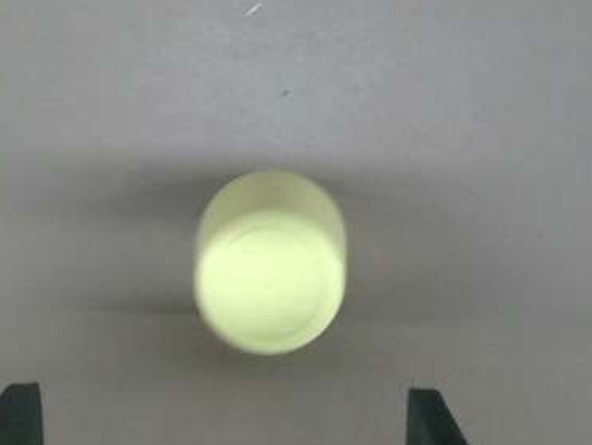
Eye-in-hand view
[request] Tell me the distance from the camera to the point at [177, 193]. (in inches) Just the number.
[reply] 12.3
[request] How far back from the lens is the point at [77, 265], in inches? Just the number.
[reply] 12.5
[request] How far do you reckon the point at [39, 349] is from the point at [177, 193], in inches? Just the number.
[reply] 4.3
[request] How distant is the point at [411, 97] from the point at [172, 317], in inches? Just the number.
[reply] 6.5
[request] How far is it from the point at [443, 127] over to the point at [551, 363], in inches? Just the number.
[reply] 5.4
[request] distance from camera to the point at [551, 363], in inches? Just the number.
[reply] 13.1
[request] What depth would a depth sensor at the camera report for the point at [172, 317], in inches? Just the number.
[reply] 12.7
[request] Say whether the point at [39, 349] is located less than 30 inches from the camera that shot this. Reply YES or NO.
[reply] YES
